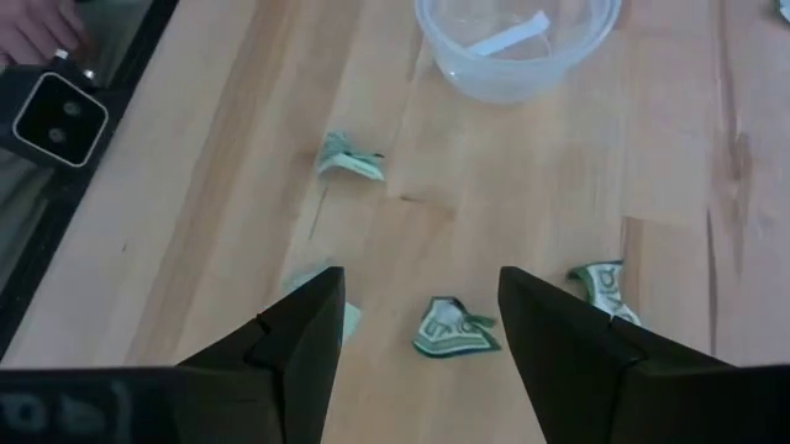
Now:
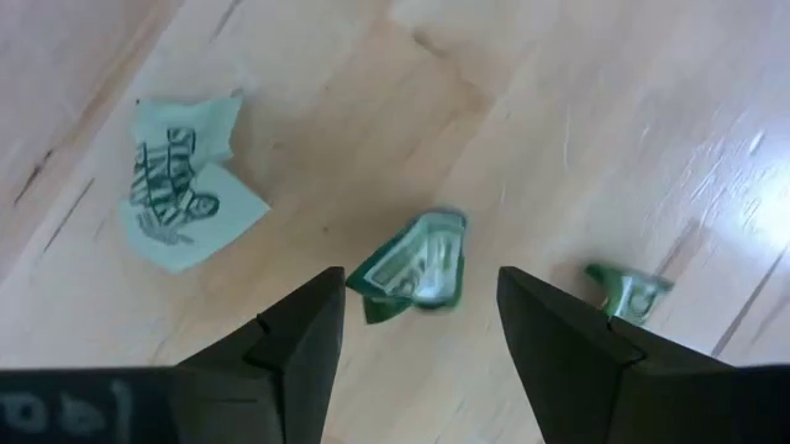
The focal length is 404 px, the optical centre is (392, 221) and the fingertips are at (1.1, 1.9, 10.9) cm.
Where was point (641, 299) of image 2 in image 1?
[605, 276]
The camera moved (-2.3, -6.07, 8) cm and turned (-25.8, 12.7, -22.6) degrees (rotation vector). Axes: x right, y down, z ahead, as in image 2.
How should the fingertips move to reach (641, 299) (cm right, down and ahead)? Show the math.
In image 1: (605, 276)
Lens distortion: small
Without the rotation = (605, 276) rotated by (25.8, -12.7, 22.6) degrees = (503, 153)
Parallax in y = 153 − 299 = -146 px
Pixels from centre = 153 − 221 = -68 px
Depth = (focal length × move down − pixels from centre × move ahead) / parallax = (404 × (-6.07) − (-68) × 8) / (-146) = (-2452.28 − (-544)) / (-146) = -1908.28 / (-146) = 13.1 cm
Right of the camera = (x − centre x) × depth / focal length = (641 − 392) × 13.1 / 404 = 8.1 cm
Down from the camera = (y − centre y) × depth / focal length = (299 − 221) × 13.1 / 404 = 2.5 cm
Offset = (right, down, depth) − fingertips = (8.1, 2.5, 13.1) − (1.1, 1.9, 10.9) = (7.0, 0.6, 2.2) cm
Between the fingers? no
